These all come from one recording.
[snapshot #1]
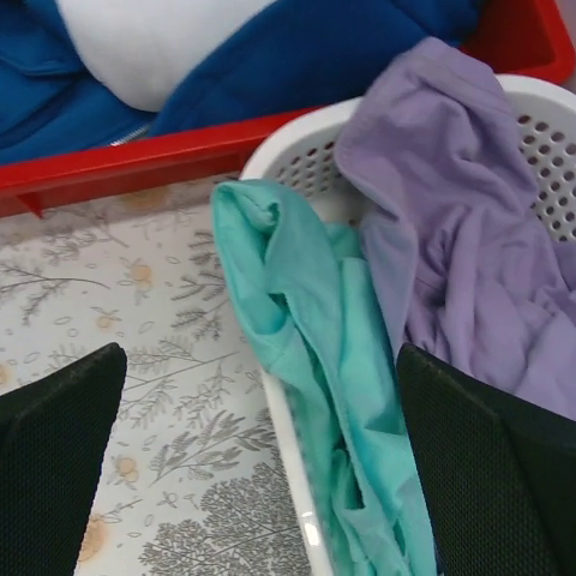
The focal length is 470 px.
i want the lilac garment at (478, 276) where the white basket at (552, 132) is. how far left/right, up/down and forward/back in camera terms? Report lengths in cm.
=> right: 5.1 centimetres, then up: 8.9 centimetres, then forward: 0.9 centimetres
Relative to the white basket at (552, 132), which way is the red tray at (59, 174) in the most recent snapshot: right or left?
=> left
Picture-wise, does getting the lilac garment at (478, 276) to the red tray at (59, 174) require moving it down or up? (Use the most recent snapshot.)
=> up
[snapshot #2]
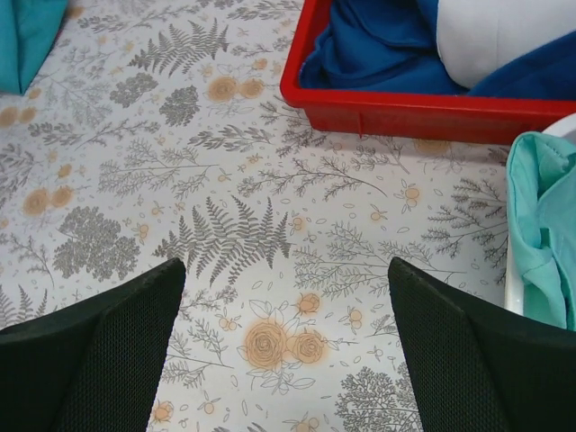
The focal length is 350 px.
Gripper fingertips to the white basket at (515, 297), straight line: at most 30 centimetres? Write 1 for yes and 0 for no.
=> 1
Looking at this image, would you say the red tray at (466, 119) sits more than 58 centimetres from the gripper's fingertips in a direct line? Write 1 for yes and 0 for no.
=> 0
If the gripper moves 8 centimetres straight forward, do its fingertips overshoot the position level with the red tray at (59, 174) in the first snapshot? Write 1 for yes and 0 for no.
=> 0
